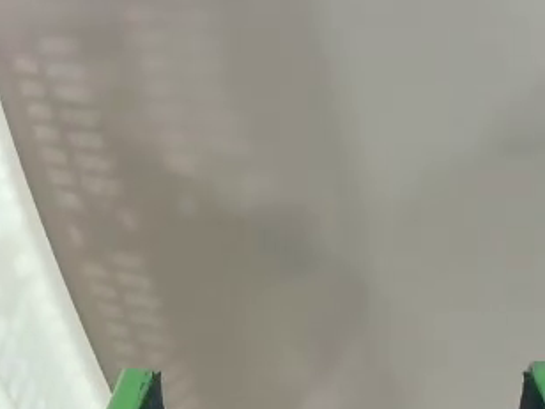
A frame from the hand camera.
Question: How far is the spot at pixel [351, 310] from me, looking through this camera in millimeters?
Answer: Approximately 308 millimetres.

Question: What is the depth value of the spot at pixel [130, 305] in millimeters?
Answer: Approximately 318 millimetres.

Question: How far does the camera sit from the spot at pixel [115, 80] in millimeters?
Answer: Approximately 282 millimetres.

Question: Is the spot at pixel [53, 84] less than 100 millimetres from the camera? Return a boolean.
Answer: False

Question: Check whether the distance from the camera to the spot at pixel [101, 160] is below 120 millimetres. Return a boolean.
Answer: False

Question: camera to the spot at pixel [338, 39] distance pls
Measure in millimeters.
Answer: Approximately 268 millimetres.

